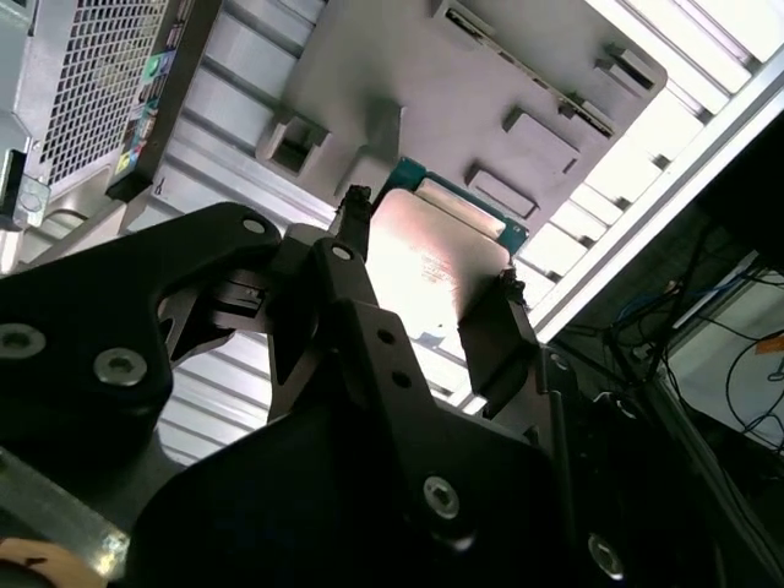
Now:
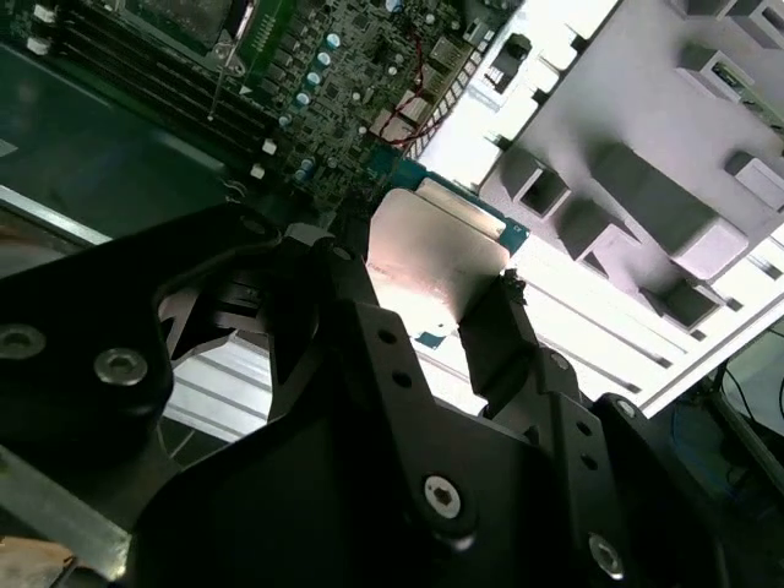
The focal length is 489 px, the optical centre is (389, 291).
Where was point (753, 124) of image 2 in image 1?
[520, 78]
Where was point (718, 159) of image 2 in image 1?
[496, 117]
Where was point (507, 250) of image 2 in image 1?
moved
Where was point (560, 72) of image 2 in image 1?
[312, 25]
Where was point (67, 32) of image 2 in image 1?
out of view
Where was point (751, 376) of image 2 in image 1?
[697, 369]
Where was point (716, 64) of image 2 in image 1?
[448, 10]
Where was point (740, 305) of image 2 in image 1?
[559, 276]
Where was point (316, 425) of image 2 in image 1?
on the gripper
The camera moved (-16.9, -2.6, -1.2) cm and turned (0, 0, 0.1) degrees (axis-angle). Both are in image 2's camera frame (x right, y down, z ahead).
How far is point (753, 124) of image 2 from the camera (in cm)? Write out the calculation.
In image 1: (520, 78)
Lens distortion: small
Without the rotation = (520, 78) rotated by (0, 0, -0.1) degrees = (520, 78)
Shift in x = 520 - 753 = -233 px
Pixels from centre = 520 - 389 = 131 px
Depth = (focal length * move right - pixels from centre * move ahead) / shift = (489 * (-16.9) - 131 * (-1.2)) / (-233) = (-8264.1 - (-157.2)) / (-233) = -8106.9 / (-233) = 34.8 cm
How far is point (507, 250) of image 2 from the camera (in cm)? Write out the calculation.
In image 1: it moved, so can't triangulate
Depth ≈ 14.2 cm
